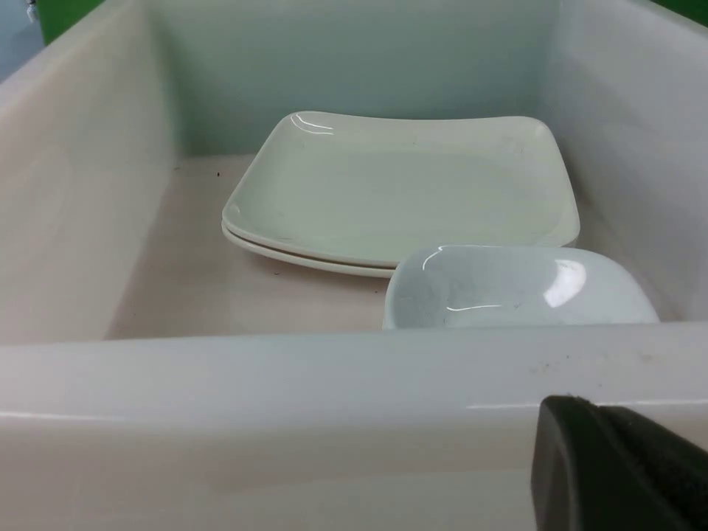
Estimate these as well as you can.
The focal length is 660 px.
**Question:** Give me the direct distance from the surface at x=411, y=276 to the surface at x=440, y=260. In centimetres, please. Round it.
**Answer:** About 2cm.

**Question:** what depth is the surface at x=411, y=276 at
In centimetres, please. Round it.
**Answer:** Looks like 36cm.

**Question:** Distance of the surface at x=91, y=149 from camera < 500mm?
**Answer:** yep

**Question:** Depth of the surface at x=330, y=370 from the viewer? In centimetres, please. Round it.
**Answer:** Depth: 15cm.

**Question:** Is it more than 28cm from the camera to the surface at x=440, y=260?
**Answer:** yep

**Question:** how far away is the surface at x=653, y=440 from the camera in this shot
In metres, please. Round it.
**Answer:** That's 0.10m.

